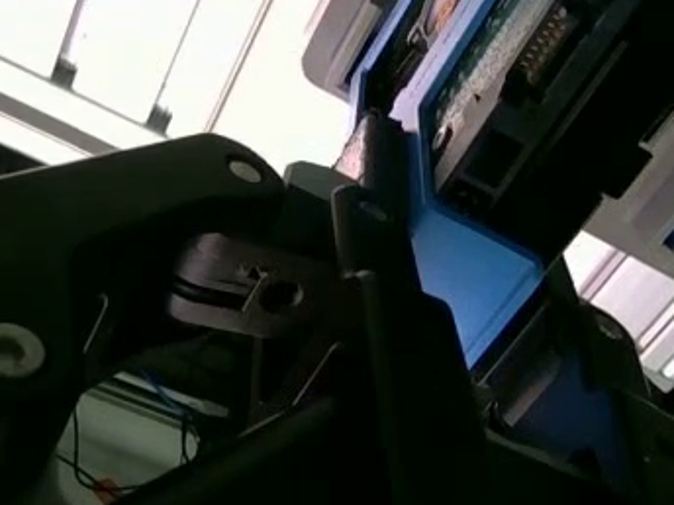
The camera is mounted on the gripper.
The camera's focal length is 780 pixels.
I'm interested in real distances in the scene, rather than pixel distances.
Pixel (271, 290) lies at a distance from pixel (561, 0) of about two inches.
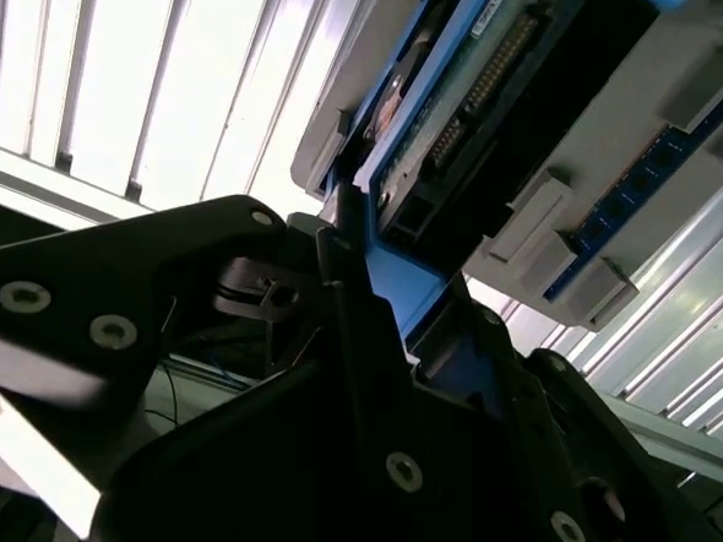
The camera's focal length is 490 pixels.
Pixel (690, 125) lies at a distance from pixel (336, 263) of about eight inches.
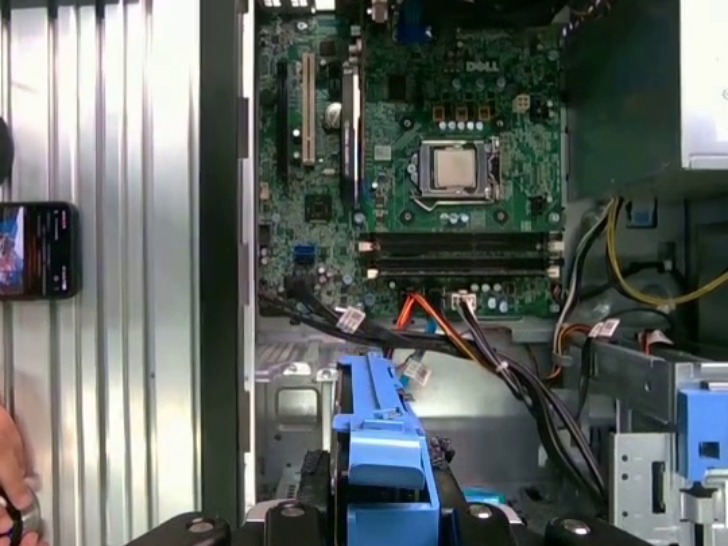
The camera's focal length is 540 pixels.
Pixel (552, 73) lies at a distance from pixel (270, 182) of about ten inches.
